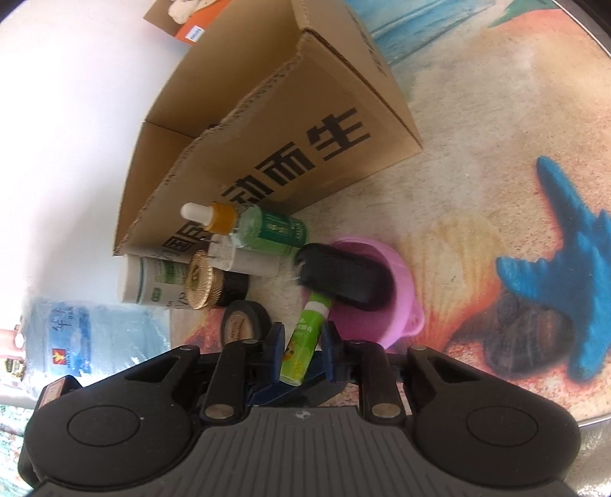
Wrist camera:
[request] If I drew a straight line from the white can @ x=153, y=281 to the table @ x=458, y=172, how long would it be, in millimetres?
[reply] 267 mm
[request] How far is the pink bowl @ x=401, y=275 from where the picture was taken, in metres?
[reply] 0.150 m
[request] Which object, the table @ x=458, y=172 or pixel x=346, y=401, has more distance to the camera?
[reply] pixel x=346, y=401
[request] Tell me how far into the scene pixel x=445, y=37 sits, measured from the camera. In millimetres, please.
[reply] 150 mm
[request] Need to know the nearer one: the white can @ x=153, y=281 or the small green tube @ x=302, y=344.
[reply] the small green tube
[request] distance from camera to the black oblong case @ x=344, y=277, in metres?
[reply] 0.135 m
